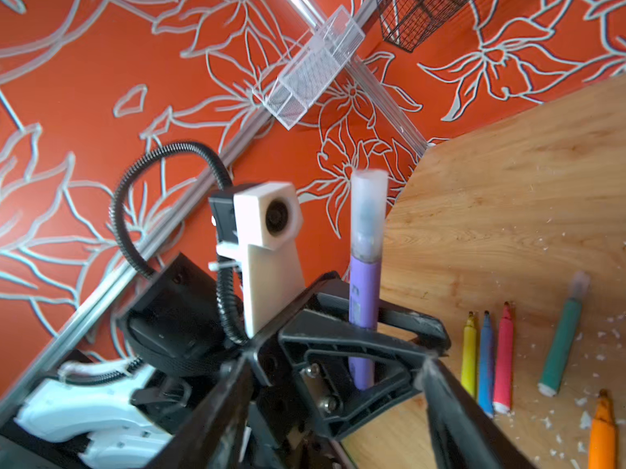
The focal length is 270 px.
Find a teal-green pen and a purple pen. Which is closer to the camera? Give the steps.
Teal-green pen: at (548, 384), depth: about 27.1 cm
Purple pen: at (367, 181), depth: about 11.4 cm
Depths: 11.4 < 27.1
Closer to the camera: purple pen
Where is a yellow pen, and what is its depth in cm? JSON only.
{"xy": [470, 331], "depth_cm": 36.7}
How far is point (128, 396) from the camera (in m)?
0.243
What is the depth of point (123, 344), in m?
0.547
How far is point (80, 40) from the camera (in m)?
0.541
